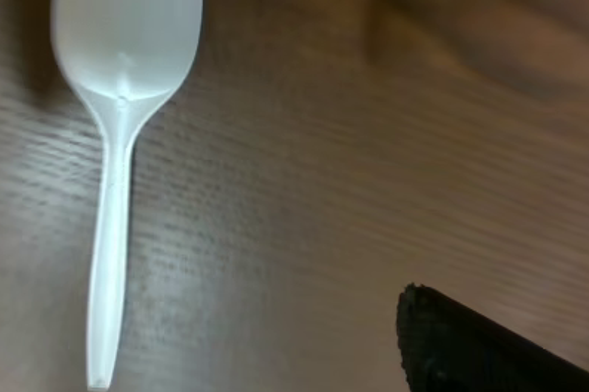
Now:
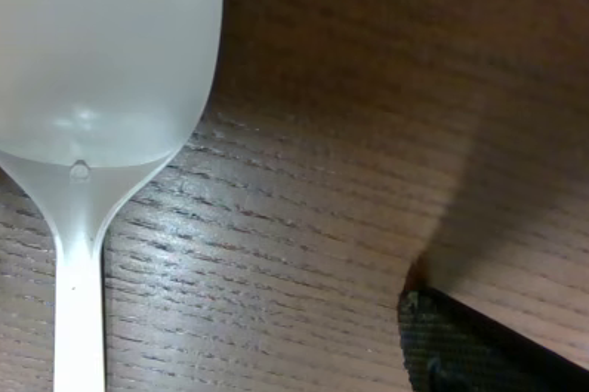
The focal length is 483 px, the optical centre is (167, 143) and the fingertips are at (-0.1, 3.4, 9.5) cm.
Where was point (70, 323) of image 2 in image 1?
[107, 212]
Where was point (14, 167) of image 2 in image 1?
[85, 94]
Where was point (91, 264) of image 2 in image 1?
[124, 164]
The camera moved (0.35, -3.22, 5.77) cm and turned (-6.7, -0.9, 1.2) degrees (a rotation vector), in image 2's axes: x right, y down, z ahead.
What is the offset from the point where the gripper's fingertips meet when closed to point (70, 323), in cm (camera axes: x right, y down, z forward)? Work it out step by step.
Same point in image 1: (107, 212)
Lens distortion: small
Corrected for the turn = (107, 212) rotated by (6.7, 0.9, -1.2) degrees = (116, 156)
Shift in y = 156 - 323 = -167 px
Pixels from centre = 156 - 143 = 13 px
Depth = (focal length * move down - pixels from centre * move ahead) / shift = (483 * (-3.22) - 13 * 5.77) / (-167) = (-1555.26 - 75.01) / (-167) = -1630.27 / (-167) = 9.8 cm
Right of the camera = (x - centre x) * depth / focal length = (70 - 167) * 9.8 / 483 = -2.0 cm
Down from the camera = (y - centre y) * depth / focal length = (323 - 143) * 9.8 / 483 = 3.7 cm
From the fingertips = (right, down, depth) - fingertips = (-2.0, 3.7, 9.8) - (-0.1, 3.4, 9.5) = (-1.9, 0.3, 0.3) cm
Between the fingers? yes
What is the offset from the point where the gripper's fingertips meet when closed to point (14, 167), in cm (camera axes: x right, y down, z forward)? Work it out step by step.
Same point in image 1: (85, 94)
Lens distortion: small
Corrected for the turn = (85, 94) rotated by (6.7, 0.9, -1.2) degrees = (90, 38)
Shift in y = 38 - 167 = -129 px
Pixels from centre = 38 - 143 = -105 px
Depth = (focal length * move down - pixels from centre * move ahead) / shift = (483 * (-3.22) - (-105) * 5.77) / (-129) = (-1555.26 - (-605.85)) / (-129) = -949.41 / (-129) = 7.4 cm
Right of the camera = (x - centre x) * depth / focal length = (14 - 167) * 7.4 / 483 = -2.3 cm
Down from the camera = (y - centre y) * depth / focal length = (167 - 143) * 7.4 / 483 = 0.4 cm
From the fingertips = (right, down, depth) - fingertips = (-2.3, 0.4, 7.4) - (-0.1, 3.4, 9.5) = (-2.2, -3.0, -2.1) cm
Between the fingers? no
